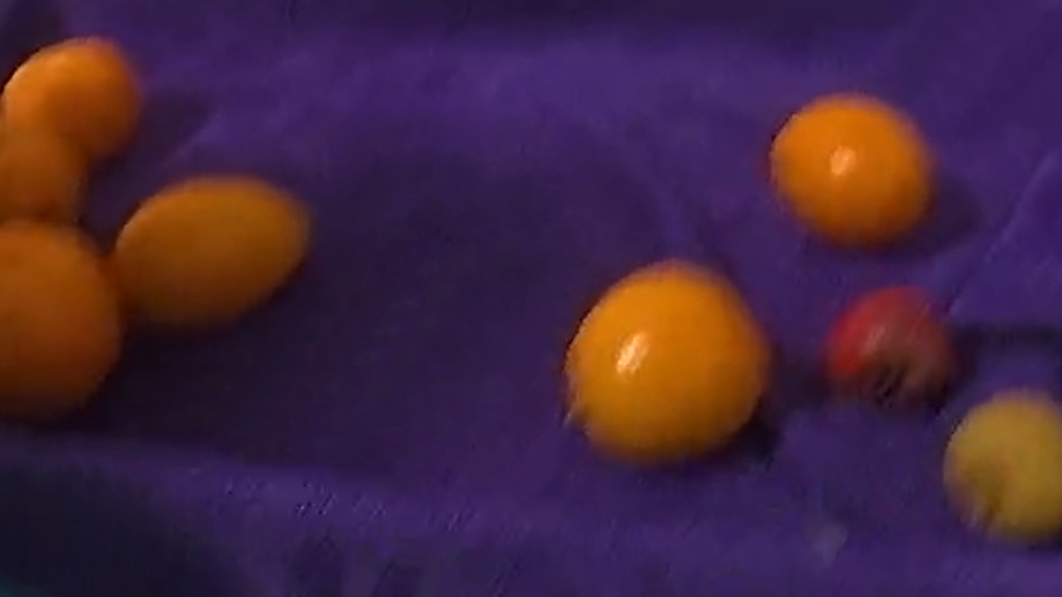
<question>Which way would a fan aimed from the orange at <19, 324> at the yellow fruit at <206, 249> push the air, right or left as seen by the camera?</question>
<answer>right</answer>
<question>If I stand where the camera is, which way do I move my hand to go from the orange at <19, 324> to the yellow fruit at <206, 249>, left or right?</question>
<answer>right</answer>
